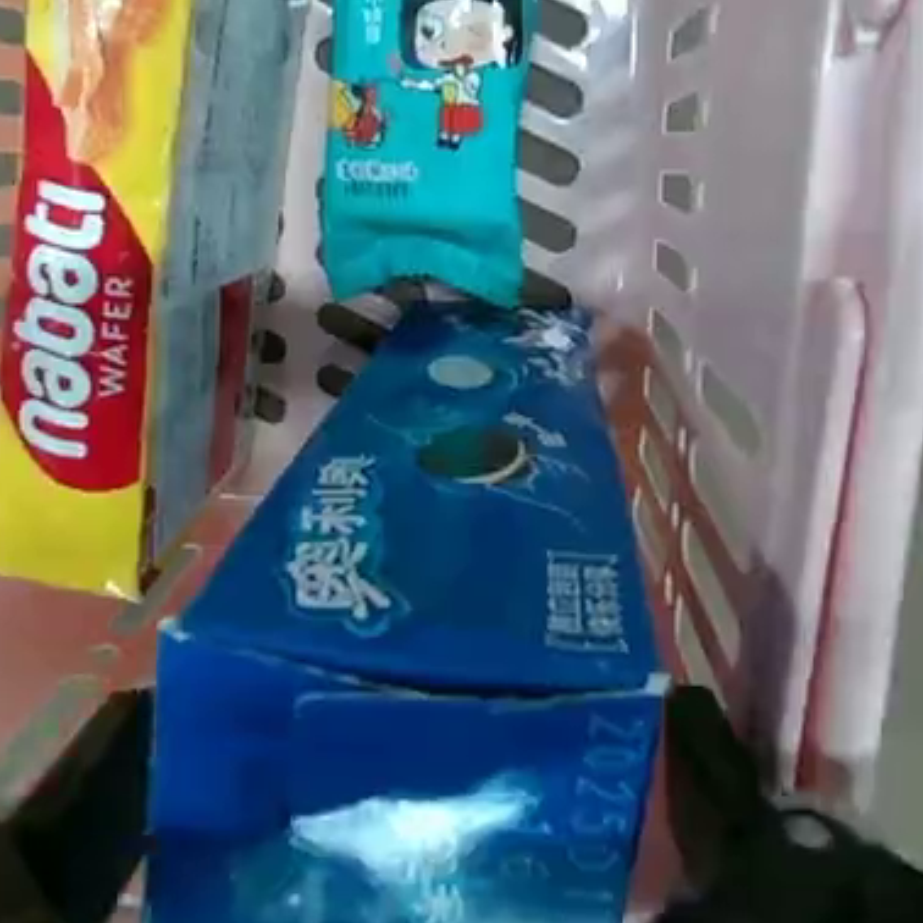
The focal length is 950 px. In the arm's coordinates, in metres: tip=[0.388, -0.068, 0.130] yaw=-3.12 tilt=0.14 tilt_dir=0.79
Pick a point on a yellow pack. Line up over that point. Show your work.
Yellow pack: pixel (81, 306)
Where the gripper would land: (420, 701)
Error right in the image ≈ -0.070 m
Error up in the image ≈ 0.061 m
Image right, in the arm's axes = (cos(yaw), sin(yaw)) = (cos(-3.12), sin(-3.12)) = (-1.000, -0.022)
Image up, in the arm's axes = (-sin(yaw), cos(yaw)) = (0.022, -1.000)
Move = error right · image right + error up · image up = -0.070 · (-1.000, -0.022) + 0.061 · (0.022, -1.000) = (0.071, -0.059) m
Target = tip + move = (0.388, -0.068) + (0.071, -0.059) = (0.459, -0.127) m
Length of the move = √(0.071² + (-0.059)²) = 0.092 m
Lined up to begin with (within 0.02 m)? 0.092 ≥ 0.02, so no
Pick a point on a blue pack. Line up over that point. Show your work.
Blue pack: pixel (394, 831)
Where the gripper would land: (420, 701)
Error right in the image ≈ 0.005 m (as if seen from straight overhead; perspective puts the point's pixel left of the landing spot)
Error up in the image ≈ 0.016 m (as if seen from straight overhead; perspective puts the point's pixel below the landing spot)
Image right, in the arm's axes = (cos(yaw), sin(yaw)) = (cos(-3.12), sin(-3.12)) = (-1.000, -0.022)
Image up, in the arm's axes = (-sin(yaw), cos(yaw)) = (0.022, -1.000)
Move = error right · image right + error up · image up = 0.005 · (-1.000, -0.022) + 0.016 · (0.022, -1.000) = (-0.005, -0.016) m
Target = tip + move = (0.388, -0.068) + (-0.005, -0.016) = (0.383, -0.084) m
Length of the move = √((-0.005)² + (-0.016)²) = 0.017 m
Lined up to begin with (within 0.02 m)? 0.017 < 0.02, so yes
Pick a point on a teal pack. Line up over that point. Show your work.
Teal pack: pixel (428, 145)
Where the gripper would land: (420, 701)
Error right in the image ≈ -0.011 m
Error up in the image ≈ 0.091 m
Image right, in the arm's axes = (cos(yaw), sin(yaw)) = (cos(-3.12), sin(-3.12)) = (-1.000, -0.022)
Image up, in the arm's axes = (-sin(yaw), cos(yaw)) = (0.022, -1.000)
Move = error right · image right + error up · image up = -0.011 · (-1.000, -0.022) + 0.091 · (0.022, -1.000) = (0.013, -0.091) m
Target = tip + move = (0.388, -0.068) + (0.013, -0.091) = (0.401, -0.159) m
Length of the move = √(0.013² + (-0.091)²) = 0.092 m
Lined up to begin with (within 0.02 m)? 0.092 ≥ 0.02, so no
